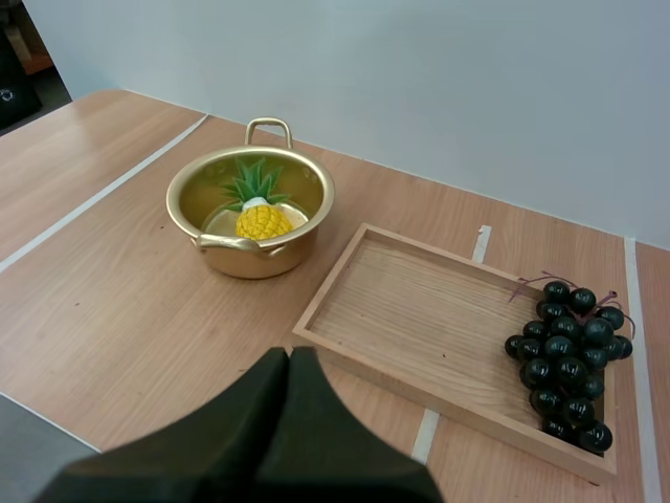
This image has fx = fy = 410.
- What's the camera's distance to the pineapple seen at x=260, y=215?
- That's 40.4 centimetres.
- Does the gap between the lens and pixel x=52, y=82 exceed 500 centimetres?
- nope
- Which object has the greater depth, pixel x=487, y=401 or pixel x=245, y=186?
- pixel x=245, y=186
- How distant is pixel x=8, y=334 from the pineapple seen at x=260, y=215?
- Roughly 24.9 centimetres.
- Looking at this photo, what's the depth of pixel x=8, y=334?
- That's 36.1 centimetres.
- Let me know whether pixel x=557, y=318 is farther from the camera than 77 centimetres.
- nope
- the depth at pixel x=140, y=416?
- It's roughly 31.8 centimetres from the lens.
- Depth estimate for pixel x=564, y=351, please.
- Pixel x=564, y=351 sits about 30.7 centimetres away.
